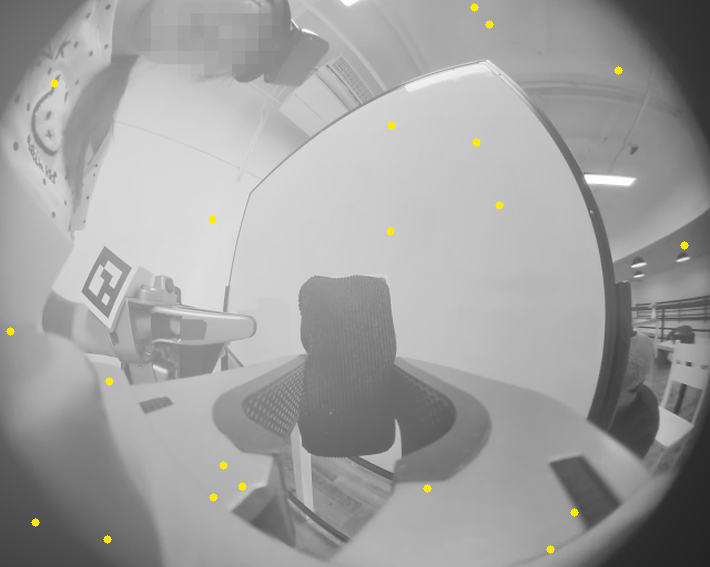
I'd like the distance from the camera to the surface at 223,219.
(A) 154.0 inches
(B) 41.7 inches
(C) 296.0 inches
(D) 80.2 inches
(B) 41.7 inches
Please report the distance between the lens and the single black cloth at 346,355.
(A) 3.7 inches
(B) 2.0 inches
(A) 3.7 inches
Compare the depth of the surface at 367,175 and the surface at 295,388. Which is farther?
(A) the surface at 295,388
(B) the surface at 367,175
(B) the surface at 367,175
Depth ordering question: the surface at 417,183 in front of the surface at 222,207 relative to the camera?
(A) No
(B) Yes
(B) Yes
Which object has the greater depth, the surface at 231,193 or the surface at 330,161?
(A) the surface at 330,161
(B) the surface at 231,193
(B) the surface at 231,193
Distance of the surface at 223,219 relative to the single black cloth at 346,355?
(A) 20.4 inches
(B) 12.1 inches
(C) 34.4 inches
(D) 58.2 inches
(D) 58.2 inches
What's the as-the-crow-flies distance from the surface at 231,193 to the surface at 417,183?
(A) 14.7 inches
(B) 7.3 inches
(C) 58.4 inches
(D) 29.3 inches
(C) 58.4 inches
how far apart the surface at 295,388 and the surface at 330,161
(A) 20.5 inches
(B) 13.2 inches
(A) 20.5 inches
